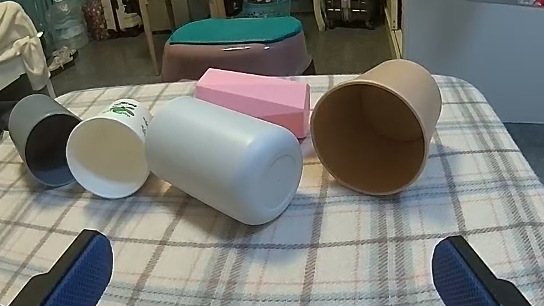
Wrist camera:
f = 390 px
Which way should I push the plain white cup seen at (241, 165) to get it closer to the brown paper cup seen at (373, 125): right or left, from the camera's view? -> Right.
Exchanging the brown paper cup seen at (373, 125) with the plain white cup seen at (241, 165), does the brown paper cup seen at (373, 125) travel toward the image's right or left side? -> Left.
